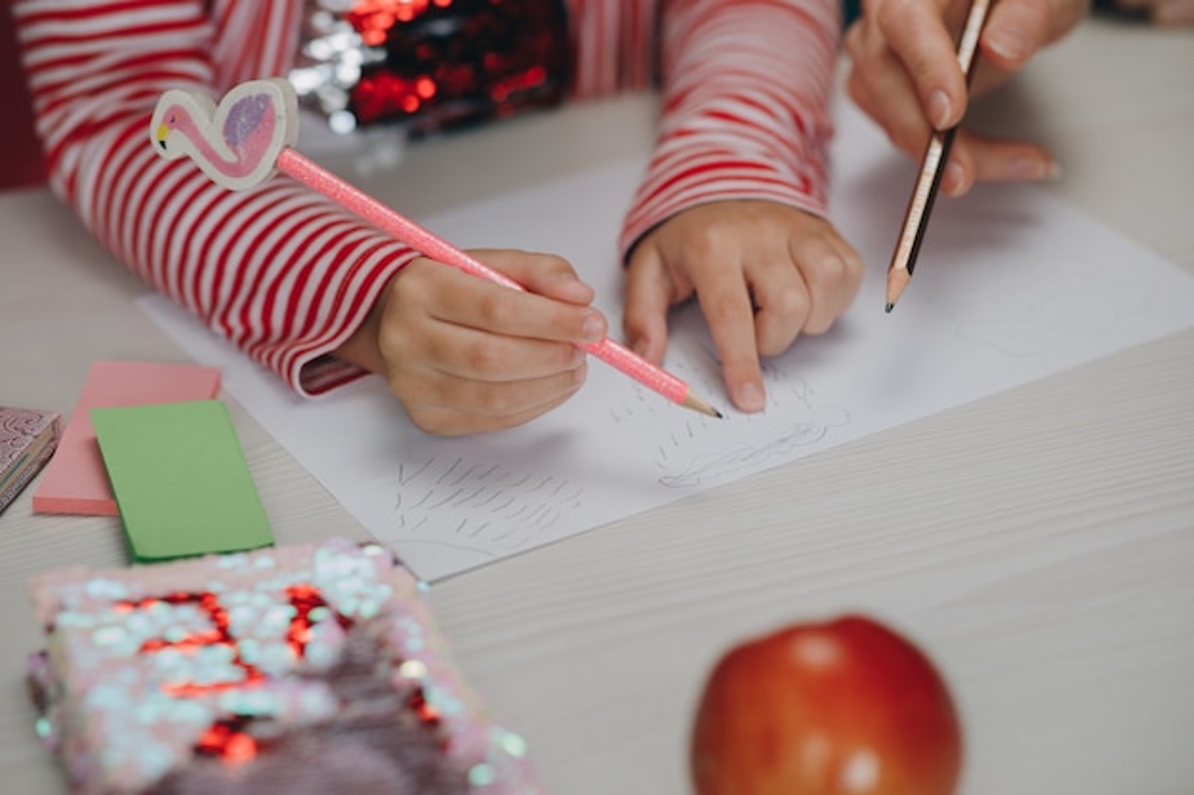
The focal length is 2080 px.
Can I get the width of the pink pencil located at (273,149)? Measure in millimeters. 7 millimeters
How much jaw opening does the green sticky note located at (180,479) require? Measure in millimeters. 46 millimeters
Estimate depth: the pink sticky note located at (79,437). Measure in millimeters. 671 millimeters
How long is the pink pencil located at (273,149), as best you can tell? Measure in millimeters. 194 millimeters
